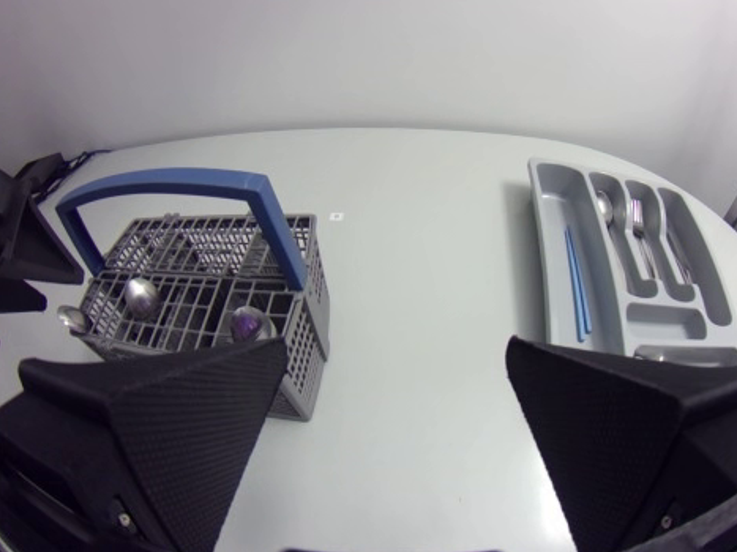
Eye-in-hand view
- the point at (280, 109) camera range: 653mm
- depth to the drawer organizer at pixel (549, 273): 340mm
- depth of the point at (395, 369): 339mm
